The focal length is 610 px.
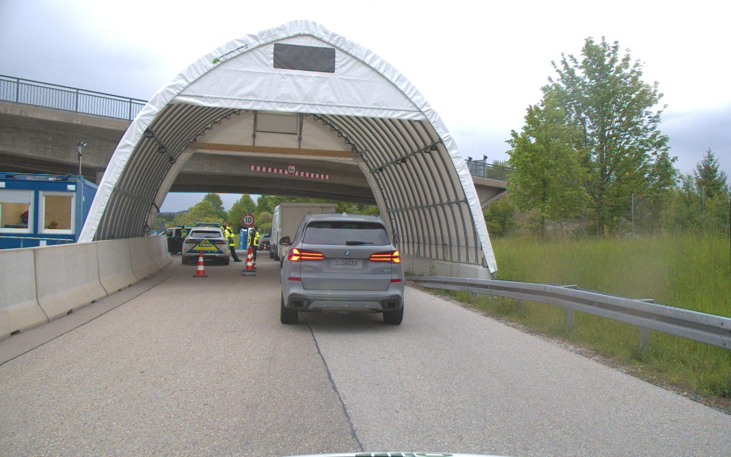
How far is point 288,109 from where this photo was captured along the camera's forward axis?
1589 cm

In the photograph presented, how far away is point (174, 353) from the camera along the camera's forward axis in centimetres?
749

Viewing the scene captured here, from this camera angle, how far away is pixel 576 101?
31903 mm

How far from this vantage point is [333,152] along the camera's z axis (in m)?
26.2

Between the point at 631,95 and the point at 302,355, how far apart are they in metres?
27.6

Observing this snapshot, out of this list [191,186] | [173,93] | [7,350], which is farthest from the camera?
[191,186]

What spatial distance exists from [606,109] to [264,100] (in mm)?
20568

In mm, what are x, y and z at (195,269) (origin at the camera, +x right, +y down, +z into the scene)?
(-6458, 1559, 22560)

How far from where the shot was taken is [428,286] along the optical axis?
1740 cm

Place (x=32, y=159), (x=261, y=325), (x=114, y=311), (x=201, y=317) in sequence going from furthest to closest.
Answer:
(x=32, y=159)
(x=114, y=311)
(x=201, y=317)
(x=261, y=325)

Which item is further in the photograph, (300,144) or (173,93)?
(300,144)

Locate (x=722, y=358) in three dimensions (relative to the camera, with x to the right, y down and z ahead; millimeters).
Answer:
(4225, 1528, 7394)

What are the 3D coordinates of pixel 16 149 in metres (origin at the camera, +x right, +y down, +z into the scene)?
(-17.02, -3.46, 29.52)

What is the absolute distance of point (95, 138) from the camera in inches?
1253

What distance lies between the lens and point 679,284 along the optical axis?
33.0ft

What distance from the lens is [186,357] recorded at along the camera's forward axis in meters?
7.24

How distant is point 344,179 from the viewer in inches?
1655

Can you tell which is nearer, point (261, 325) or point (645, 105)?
point (261, 325)

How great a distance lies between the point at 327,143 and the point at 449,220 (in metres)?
8.42

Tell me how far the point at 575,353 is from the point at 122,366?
5469 millimetres

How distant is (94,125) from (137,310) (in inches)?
852

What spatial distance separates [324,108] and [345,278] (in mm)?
7955

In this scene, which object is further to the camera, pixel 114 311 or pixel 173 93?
pixel 173 93
